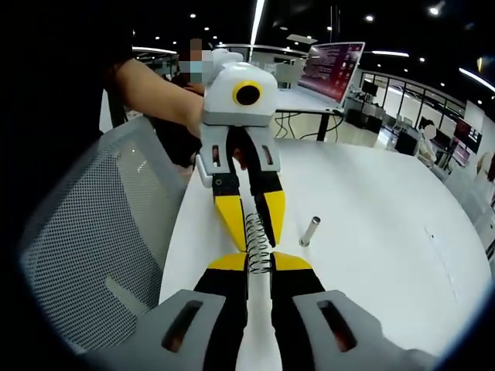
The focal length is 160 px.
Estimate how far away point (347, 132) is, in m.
3.441
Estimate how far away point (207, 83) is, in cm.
14.4
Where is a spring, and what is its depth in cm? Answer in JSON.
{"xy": [257, 239], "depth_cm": 13.0}
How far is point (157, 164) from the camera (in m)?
0.263
